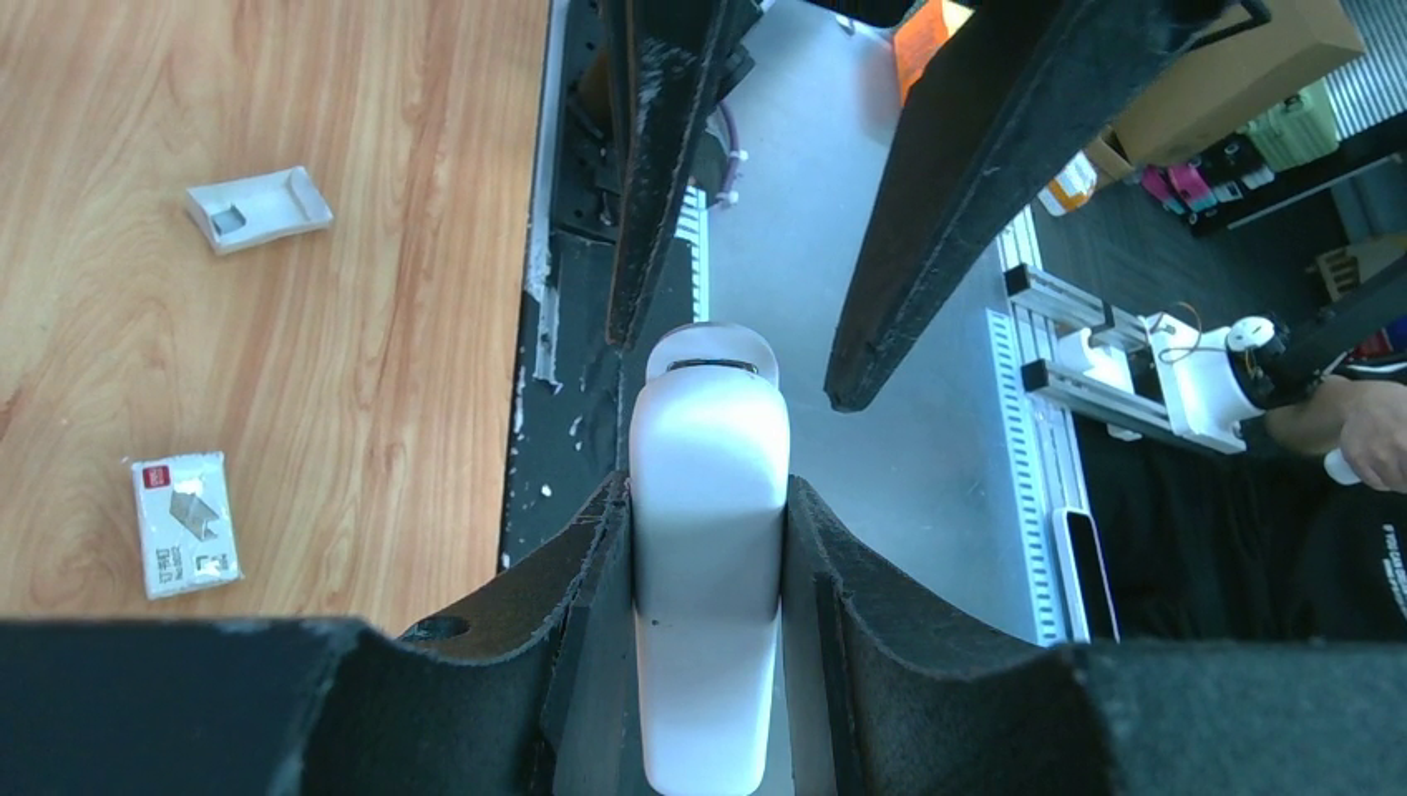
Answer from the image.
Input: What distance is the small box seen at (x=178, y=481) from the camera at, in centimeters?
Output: 28.7 centimeters
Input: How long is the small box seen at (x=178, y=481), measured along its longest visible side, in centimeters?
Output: 5.4 centimeters
